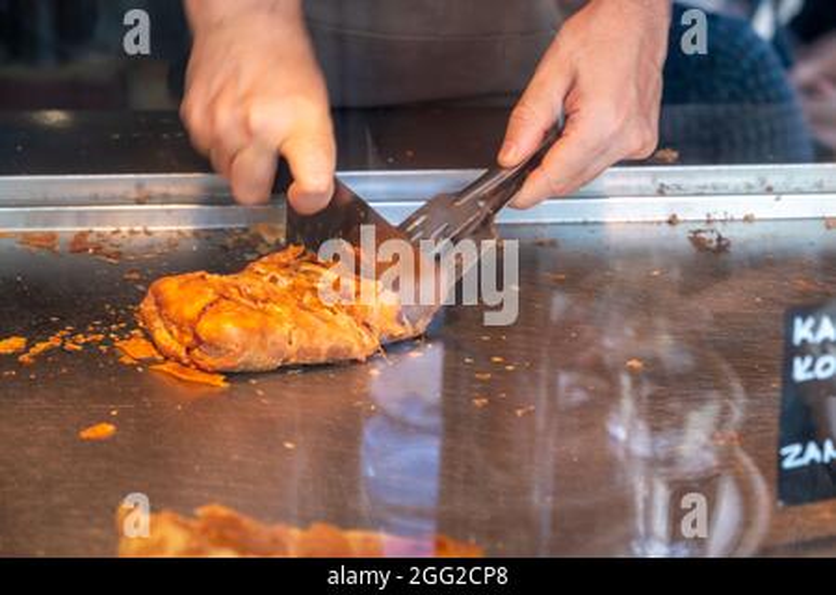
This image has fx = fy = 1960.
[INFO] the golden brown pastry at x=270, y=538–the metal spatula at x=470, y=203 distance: 12.9 in
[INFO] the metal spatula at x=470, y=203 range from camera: 49.5 in
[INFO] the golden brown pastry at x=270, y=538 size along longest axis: 7.3 in
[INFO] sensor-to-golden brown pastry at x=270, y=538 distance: 39.7 in
